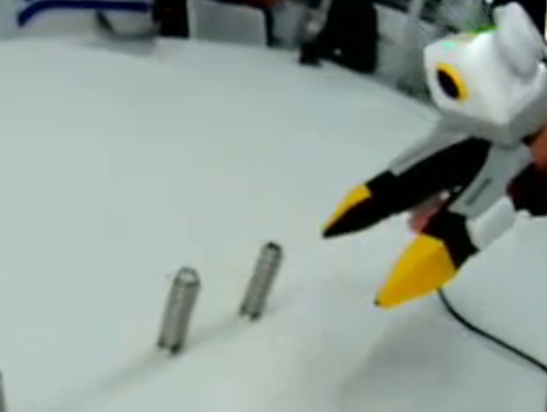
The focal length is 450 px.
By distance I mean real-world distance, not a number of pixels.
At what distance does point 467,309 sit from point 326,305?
16.9 centimetres

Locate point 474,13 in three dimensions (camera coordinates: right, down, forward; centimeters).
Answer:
(156.0, -143.7, 291.8)

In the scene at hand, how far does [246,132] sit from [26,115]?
30.8 centimetres

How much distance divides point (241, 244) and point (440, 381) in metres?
0.20

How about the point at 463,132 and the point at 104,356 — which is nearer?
the point at 104,356

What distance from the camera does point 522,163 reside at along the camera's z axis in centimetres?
24.6

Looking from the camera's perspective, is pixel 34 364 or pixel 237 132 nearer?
pixel 34 364

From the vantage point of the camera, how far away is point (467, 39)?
24.8 centimetres

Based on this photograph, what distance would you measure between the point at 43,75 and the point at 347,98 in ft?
2.48

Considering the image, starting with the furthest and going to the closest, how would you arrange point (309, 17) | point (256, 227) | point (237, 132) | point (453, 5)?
point (453, 5) → point (309, 17) → point (237, 132) → point (256, 227)

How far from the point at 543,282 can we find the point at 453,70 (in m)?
0.44

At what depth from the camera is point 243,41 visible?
65.22 inches

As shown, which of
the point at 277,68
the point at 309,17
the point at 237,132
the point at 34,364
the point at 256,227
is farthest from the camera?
the point at 309,17

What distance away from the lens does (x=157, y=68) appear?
2.930 feet

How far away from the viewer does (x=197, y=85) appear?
83.1cm

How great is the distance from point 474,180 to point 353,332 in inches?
5.64

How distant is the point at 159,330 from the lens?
246 mm

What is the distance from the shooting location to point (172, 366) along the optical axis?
0.24 meters

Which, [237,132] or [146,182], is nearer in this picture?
[146,182]

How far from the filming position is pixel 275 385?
0.839ft

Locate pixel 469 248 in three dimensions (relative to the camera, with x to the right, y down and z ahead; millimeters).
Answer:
(108, 20, 227)

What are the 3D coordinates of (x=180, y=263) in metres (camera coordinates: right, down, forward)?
(-0.070, 0.043, 0.334)

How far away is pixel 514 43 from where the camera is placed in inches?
8.80
